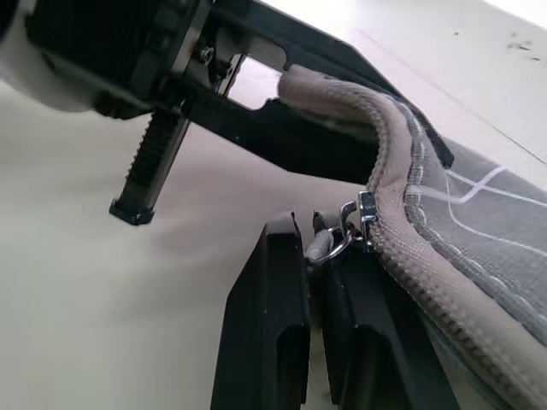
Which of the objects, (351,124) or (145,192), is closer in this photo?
(351,124)

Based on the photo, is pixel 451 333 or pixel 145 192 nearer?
pixel 451 333

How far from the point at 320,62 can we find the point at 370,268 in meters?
0.06

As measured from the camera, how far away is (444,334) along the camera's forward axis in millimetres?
60

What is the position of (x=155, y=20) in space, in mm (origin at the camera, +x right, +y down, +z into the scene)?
(-27, -43, 78)

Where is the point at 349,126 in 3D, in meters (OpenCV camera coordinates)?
(0.020, -0.020, 0.085)

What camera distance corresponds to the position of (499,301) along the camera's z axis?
72 millimetres

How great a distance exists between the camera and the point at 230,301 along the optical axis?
0.07m

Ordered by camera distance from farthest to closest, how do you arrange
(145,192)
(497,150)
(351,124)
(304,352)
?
(497,150), (145,192), (351,124), (304,352)

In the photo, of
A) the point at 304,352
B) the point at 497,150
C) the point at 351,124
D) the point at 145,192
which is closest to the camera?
the point at 304,352

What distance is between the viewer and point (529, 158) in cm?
25.5

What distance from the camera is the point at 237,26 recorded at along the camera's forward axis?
9.1cm

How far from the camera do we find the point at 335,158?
0.289 ft

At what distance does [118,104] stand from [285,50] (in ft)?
0.18

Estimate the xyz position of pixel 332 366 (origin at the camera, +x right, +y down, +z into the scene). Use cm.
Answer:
(1.2, 3.1, 6.3)

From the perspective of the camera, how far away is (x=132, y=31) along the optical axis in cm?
7.8

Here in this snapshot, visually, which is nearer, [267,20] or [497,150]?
[267,20]

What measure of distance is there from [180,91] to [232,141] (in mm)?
20

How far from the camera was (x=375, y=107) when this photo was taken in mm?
78

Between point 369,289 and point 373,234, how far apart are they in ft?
0.04

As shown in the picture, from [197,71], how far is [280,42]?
25 mm

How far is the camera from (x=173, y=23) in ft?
0.26
